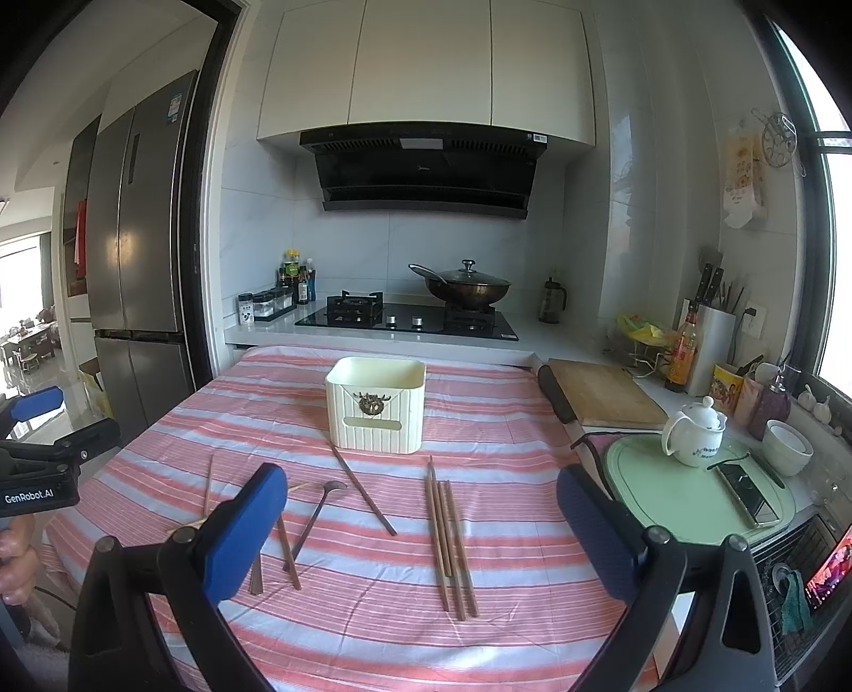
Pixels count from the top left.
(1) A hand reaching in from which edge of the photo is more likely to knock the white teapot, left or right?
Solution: right
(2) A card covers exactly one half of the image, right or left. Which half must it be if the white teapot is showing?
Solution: left
